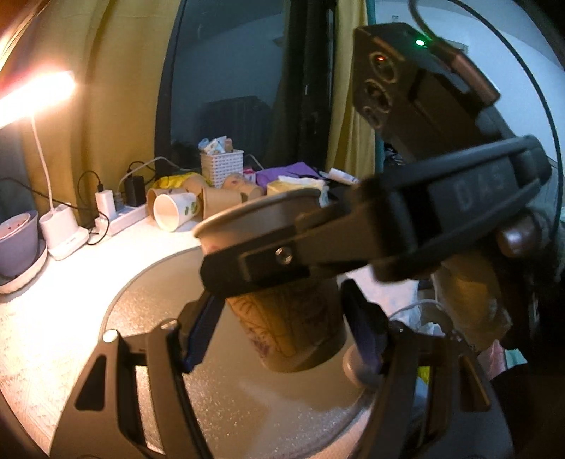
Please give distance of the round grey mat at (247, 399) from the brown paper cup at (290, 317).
~0.107 meters.
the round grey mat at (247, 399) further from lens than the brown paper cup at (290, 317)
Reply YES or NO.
YES.
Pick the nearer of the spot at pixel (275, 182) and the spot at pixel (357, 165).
The spot at pixel (275, 182).
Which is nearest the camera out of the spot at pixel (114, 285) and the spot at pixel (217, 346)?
The spot at pixel (217, 346).
